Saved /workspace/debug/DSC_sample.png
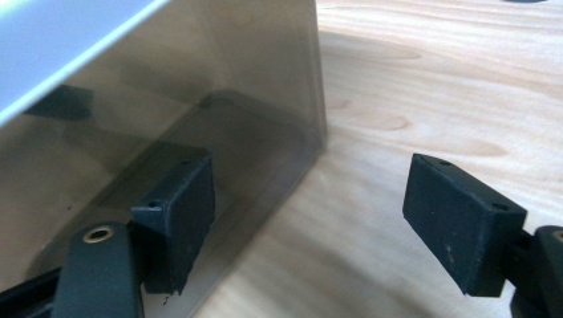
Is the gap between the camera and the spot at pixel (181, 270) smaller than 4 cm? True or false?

False.

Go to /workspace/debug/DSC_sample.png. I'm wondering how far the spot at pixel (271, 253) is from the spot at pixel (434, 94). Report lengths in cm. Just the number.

14.2

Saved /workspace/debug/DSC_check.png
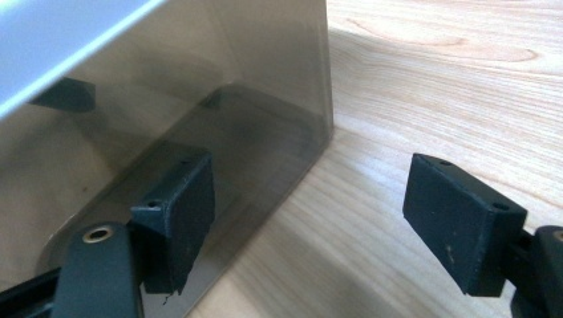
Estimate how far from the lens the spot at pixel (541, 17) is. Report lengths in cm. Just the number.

19.1

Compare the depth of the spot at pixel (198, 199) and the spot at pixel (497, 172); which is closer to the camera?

spot at pixel (198, 199)

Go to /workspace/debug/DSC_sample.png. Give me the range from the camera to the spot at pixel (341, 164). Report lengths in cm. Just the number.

17.2

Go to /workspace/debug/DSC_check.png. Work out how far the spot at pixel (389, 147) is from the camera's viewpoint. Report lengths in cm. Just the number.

16.4

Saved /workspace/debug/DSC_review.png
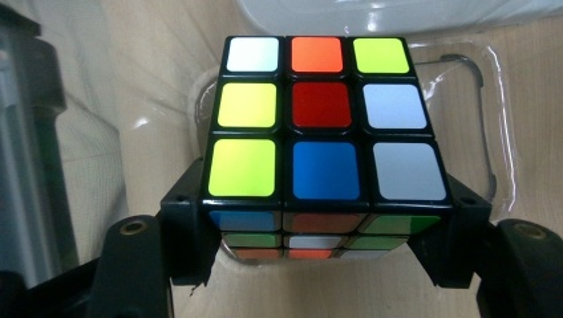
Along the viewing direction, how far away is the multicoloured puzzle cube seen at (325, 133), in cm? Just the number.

7.6

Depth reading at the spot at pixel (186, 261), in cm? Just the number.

7.1

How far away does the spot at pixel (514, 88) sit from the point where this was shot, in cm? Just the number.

18.7

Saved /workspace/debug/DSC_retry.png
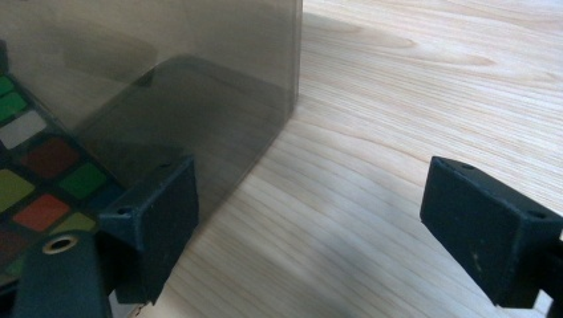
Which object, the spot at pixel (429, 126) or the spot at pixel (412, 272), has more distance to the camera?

spot at pixel (429, 126)

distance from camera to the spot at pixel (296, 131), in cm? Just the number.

17.0

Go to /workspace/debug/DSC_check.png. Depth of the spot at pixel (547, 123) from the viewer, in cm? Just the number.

14.6

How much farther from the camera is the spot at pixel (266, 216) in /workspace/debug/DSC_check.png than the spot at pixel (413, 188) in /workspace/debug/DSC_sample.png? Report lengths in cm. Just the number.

6.1

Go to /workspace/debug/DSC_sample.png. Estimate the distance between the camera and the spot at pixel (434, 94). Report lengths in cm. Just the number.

18.5

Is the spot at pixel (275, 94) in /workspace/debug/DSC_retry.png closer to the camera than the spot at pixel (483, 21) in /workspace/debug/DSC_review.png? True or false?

True.

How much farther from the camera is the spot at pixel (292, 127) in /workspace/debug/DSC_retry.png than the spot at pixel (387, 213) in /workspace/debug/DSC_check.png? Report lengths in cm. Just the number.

3.0

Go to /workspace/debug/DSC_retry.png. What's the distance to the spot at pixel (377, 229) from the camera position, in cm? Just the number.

13.1

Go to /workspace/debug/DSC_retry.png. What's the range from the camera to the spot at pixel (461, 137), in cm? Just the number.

15.5

